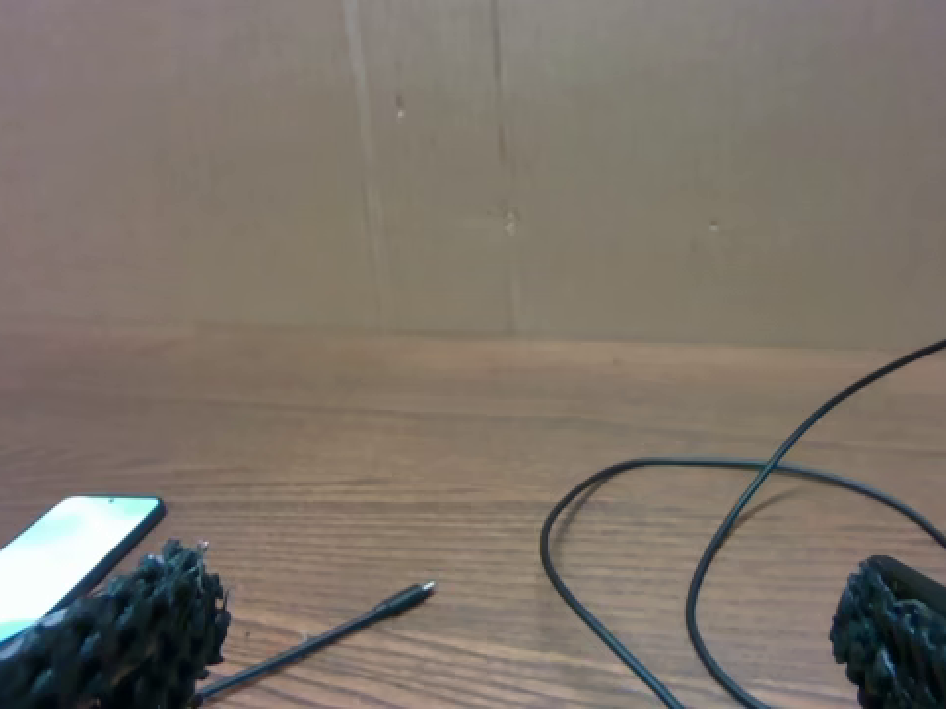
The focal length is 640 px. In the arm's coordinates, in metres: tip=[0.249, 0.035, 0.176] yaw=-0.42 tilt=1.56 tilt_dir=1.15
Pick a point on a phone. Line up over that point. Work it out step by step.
Phone: at (58, 560)
Where the gripper would land: below the image
Offset right in the image ≈ -0.293 m
Offset up in the image ≈ 0.211 m
Image right, in the arm's axes = (cos(yaw), sin(yaw)) = (cos(-0.42), sin(-0.42)) = (0.913, -0.408)
Image up, in the arm's axes = (-sin(yaw), cos(yaw)) = (0.408, 0.913)
Move = offset right × image right + offset up × image up = -0.293 × (0.913, -0.408) + 0.211 × (0.408, 0.913) = (-0.181, 0.312) m
Goal = tip + move = (0.249, 0.035) + (-0.181, 0.312) = (0.068, 0.347) m
Length of the move = √((-0.181)² + 0.312²) = 0.361 m
Lined up to begin with (within 0.02 m)? 0.361 ≥ 0.02, so no
